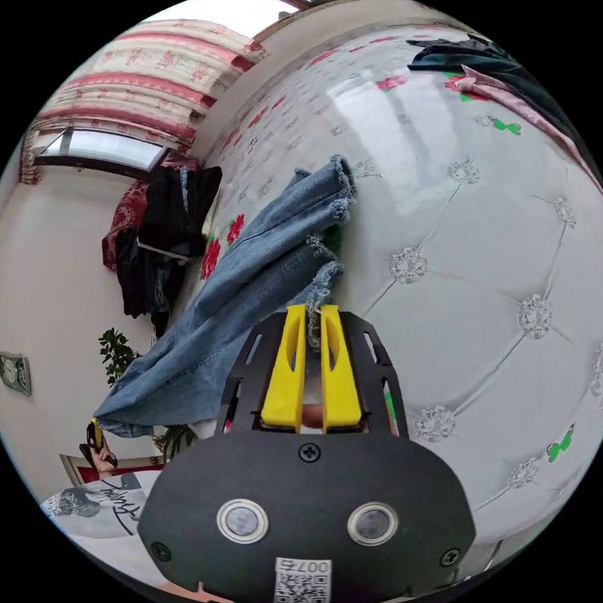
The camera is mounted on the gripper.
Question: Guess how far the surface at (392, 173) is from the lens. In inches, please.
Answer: 6.6 inches

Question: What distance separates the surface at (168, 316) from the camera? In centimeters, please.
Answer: 97.2 centimeters

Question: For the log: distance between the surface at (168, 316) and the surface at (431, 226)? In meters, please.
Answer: 1.282 meters

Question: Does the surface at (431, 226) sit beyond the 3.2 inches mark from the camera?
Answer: yes

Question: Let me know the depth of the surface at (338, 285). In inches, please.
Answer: 7.7 inches

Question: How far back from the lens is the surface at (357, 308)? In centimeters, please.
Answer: 17.6 centimeters

